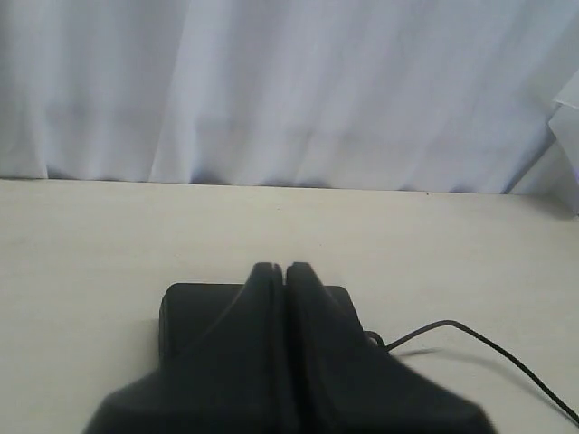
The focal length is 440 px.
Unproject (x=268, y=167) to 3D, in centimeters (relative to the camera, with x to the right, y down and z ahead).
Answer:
(-3.3, -4.9, 74.0)

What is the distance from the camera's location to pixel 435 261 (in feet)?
2.427

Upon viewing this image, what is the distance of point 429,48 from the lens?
2.234 ft

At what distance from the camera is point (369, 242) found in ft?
2.377

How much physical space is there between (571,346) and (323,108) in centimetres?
51.6

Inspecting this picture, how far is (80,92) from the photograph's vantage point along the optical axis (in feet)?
1.803

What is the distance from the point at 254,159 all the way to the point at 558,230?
2.299 ft

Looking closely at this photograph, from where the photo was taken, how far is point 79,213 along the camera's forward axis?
1.901 ft

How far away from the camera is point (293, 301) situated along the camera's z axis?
9.5 cm

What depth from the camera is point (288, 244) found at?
0.658 m

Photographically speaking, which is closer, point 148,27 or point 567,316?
point 148,27

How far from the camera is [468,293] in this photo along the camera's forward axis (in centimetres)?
69.7

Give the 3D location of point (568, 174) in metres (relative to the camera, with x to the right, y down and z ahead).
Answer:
(0.660, -0.054, 1.059)

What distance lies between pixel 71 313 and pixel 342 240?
0.397m

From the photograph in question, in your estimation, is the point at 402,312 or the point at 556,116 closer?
the point at 402,312

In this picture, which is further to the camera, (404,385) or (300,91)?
(300,91)

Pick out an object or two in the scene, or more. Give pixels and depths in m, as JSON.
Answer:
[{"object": "case", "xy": [194, 312], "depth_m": 0.438}]

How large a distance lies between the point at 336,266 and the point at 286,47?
316mm
